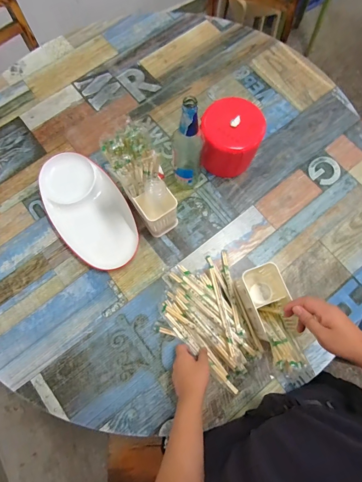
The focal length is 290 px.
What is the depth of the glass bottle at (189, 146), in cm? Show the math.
Edge pixels: (187, 96), (186, 186)
Real span ≈ 19.8 cm
Span in pixels = sqrt((187 - 186)^2 + (186 - 96)^2) = 90 px
Distance = focal length * real span / span in pixels = 290 * 19.8 / 90 = 63.8 cm
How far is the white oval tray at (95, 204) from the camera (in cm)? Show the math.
Edge pixels: (52, 157), (124, 265)
Real span ≈ 32.8 cm
Span in pixels = sqrt((124 - 52)^2 + (265 - 157)^2) = 130 px
Distance = focal length * real span / span in pixels = 290 * 32.8 / 130 = 73.2 cm
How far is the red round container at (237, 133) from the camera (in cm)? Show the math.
Edge pixels: (232, 97), (232, 178)
Real span ≈ 20.3 cm
Span in pixels = 178 - 97 = 81 px
Distance = focal length * real span / span in pixels = 290 * 20.3 / 81 = 72.7 cm
